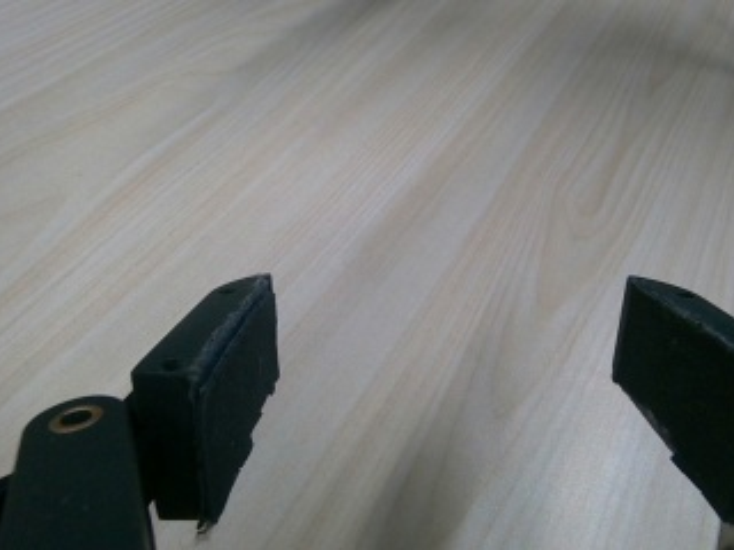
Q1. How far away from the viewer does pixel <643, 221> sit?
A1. approx. 194 mm

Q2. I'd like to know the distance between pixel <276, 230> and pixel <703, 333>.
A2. approx. 141 mm

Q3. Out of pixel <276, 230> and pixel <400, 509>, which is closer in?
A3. pixel <400, 509>

